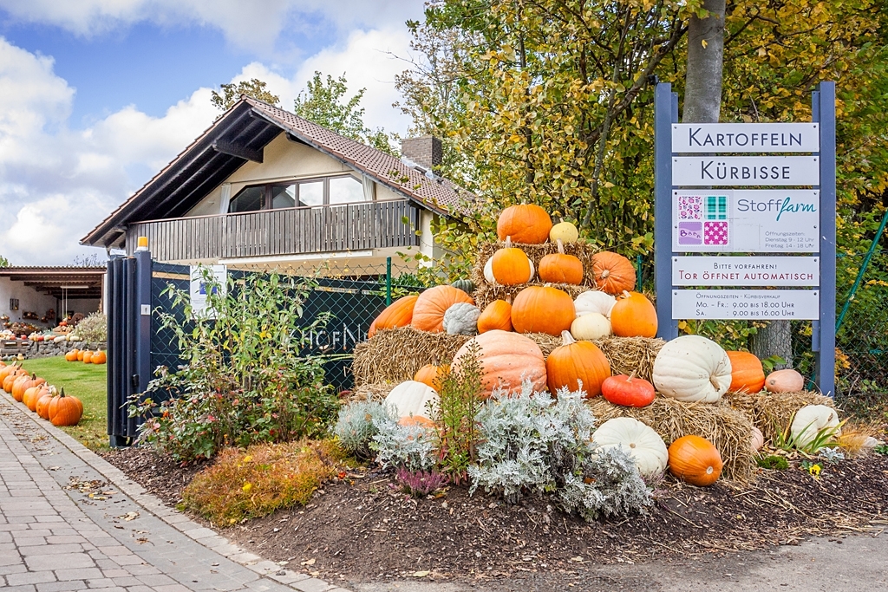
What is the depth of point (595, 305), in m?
5.375
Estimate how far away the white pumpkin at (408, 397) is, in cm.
473.4
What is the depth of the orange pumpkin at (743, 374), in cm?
528.1
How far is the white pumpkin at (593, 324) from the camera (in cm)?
511.7
